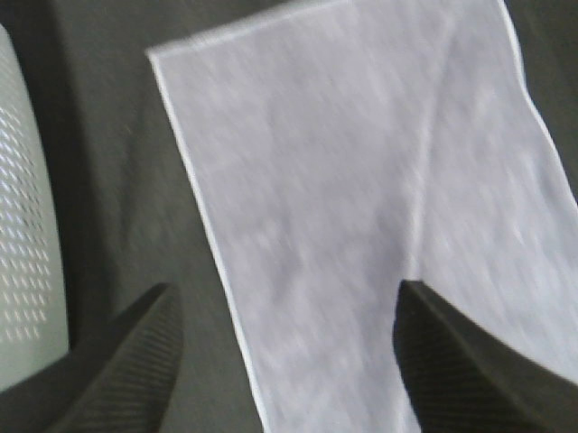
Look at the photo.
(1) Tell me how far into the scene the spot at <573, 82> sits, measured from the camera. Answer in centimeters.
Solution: 38.9 centimeters
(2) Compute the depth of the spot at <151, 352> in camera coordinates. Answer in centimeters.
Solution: 9.6 centimeters
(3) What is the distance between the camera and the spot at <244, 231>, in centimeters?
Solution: 36.0 centimeters
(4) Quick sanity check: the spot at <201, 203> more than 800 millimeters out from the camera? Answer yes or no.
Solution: No
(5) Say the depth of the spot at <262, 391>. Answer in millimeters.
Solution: 332 millimeters
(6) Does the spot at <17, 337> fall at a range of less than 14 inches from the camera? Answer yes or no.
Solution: Yes
